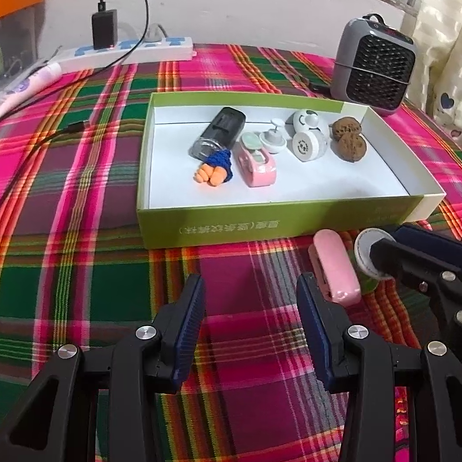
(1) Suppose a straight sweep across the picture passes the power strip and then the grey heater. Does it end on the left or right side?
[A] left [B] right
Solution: B
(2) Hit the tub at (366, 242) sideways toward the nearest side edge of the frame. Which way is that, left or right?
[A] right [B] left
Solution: A
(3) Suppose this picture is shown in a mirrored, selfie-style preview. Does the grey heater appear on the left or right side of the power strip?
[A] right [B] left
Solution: B
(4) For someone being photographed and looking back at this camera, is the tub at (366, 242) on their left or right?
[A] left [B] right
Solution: A
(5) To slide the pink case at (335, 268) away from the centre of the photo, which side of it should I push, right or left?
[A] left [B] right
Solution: A
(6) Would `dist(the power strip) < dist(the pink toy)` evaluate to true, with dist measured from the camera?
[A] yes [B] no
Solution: B
